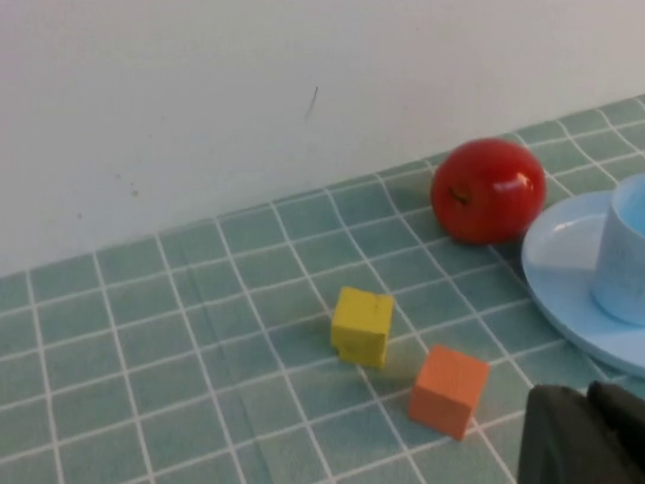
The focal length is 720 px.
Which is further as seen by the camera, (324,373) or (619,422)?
(324,373)

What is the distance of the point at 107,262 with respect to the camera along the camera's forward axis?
576 mm

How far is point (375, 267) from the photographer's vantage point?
576mm

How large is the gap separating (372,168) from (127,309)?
0.856ft

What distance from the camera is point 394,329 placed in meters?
0.526

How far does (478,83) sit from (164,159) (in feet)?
0.957

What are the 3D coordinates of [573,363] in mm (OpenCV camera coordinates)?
(175, 84, 506)

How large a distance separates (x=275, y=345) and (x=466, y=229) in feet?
0.586

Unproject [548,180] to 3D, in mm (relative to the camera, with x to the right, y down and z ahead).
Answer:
(205, -56, 660)

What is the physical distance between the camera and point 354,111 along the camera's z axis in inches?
24.24

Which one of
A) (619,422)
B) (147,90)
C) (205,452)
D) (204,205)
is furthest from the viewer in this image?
(204,205)

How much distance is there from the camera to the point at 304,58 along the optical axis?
56.1cm

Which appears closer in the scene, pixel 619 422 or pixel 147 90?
pixel 619 422

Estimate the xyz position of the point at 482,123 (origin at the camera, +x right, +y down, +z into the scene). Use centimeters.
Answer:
(15.3, -11.3, 69.4)

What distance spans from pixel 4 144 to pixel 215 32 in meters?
0.167

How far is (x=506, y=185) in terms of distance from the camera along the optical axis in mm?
544

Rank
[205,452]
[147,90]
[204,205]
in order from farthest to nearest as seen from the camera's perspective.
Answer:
[204,205], [147,90], [205,452]

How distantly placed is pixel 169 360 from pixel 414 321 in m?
0.180

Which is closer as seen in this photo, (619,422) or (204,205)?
(619,422)

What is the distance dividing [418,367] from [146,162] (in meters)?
0.260

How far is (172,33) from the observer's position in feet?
1.653

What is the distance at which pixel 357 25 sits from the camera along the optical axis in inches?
22.18

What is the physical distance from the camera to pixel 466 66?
63.9 centimetres
